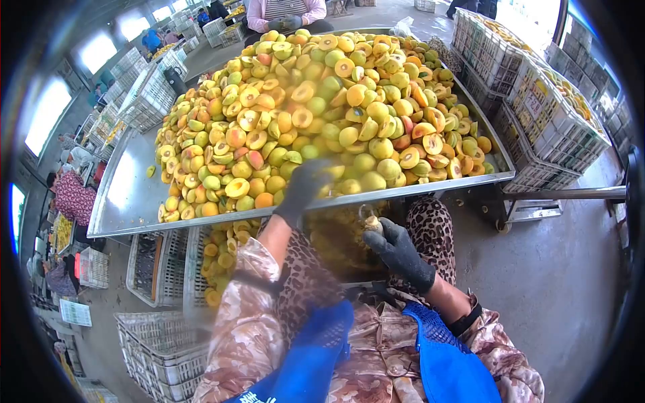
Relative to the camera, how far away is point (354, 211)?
743 millimetres

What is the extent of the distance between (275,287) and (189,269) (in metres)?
0.49

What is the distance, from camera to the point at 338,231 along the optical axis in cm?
74.3

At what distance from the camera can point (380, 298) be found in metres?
0.40

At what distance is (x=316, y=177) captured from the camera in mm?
440

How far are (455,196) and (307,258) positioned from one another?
849 mm

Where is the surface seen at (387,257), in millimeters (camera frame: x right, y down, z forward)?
(98, 91, 324)

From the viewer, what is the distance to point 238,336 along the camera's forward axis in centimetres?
21.0

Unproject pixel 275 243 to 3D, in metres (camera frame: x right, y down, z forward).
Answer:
(-0.097, 0.074, 0.363)

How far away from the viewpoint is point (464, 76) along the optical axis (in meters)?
0.79

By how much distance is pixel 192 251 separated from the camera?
0.69 meters

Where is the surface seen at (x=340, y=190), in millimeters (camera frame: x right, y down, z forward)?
(29, -31, 519)

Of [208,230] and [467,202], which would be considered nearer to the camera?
[208,230]

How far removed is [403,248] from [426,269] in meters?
0.06

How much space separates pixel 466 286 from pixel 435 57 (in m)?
1.08

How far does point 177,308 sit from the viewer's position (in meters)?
0.71

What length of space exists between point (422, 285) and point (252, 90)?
70.7 centimetres

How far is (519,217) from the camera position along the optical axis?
26.77 inches

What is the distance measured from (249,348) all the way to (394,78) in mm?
708
